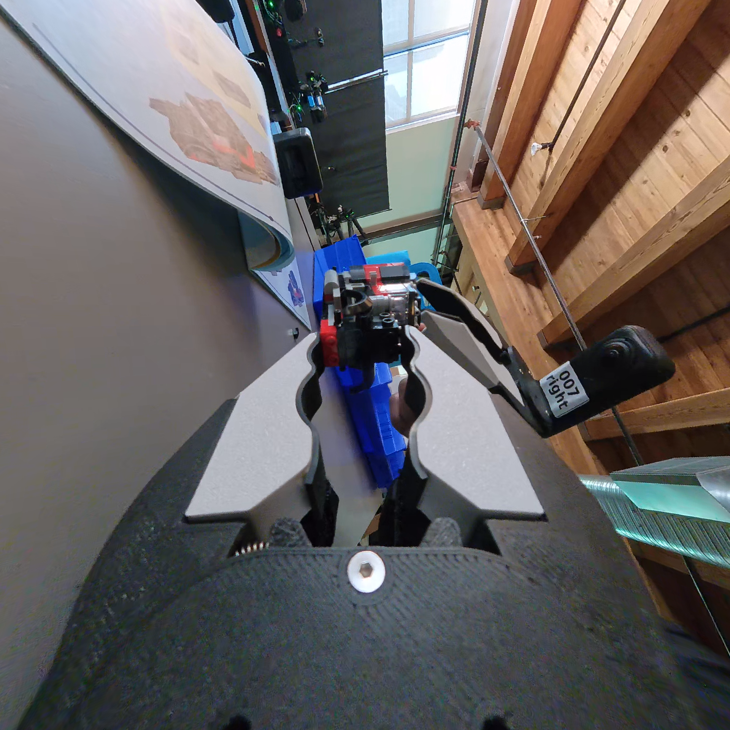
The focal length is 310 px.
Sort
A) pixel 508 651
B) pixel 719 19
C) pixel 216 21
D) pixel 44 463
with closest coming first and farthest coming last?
pixel 508 651, pixel 44 463, pixel 216 21, pixel 719 19

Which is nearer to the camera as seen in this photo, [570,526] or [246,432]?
[570,526]

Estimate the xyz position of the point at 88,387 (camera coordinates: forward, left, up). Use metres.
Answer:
(0.076, 0.069, -0.006)

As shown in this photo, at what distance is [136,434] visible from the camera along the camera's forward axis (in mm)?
88

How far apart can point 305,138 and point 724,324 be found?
10.528ft

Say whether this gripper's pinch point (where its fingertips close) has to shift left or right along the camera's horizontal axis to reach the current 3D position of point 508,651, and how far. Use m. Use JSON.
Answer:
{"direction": "right", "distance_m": 0.020}

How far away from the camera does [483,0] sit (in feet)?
9.335

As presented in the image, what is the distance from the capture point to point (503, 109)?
12.702 feet

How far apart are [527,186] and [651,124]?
1723mm

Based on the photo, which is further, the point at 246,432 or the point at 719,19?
the point at 719,19

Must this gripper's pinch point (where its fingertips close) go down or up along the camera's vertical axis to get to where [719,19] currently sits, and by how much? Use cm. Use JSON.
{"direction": "up", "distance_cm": 208.0}

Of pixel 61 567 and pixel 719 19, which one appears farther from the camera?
pixel 719 19

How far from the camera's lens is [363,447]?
715mm

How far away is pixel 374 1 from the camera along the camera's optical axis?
9.092 feet

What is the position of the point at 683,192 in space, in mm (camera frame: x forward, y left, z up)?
(2269, -2357, 1280)

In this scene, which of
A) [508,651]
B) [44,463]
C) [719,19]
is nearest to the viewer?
[508,651]

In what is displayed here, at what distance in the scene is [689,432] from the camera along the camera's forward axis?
8.703 feet

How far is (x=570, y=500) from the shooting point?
6.5cm

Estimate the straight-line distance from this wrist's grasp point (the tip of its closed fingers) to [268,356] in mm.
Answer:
94

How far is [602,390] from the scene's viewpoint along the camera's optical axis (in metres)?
0.222

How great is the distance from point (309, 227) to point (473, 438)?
29.54 inches

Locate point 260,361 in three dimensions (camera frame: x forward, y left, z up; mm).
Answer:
(199, 68, 3)

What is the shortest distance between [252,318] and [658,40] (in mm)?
3432

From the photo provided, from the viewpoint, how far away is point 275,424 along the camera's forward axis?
0.275ft

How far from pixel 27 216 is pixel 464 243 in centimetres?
546.1

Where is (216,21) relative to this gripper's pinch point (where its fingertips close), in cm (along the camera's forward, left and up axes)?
(12.4, 13.4, 29.3)

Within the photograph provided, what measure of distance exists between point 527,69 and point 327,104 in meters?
2.099
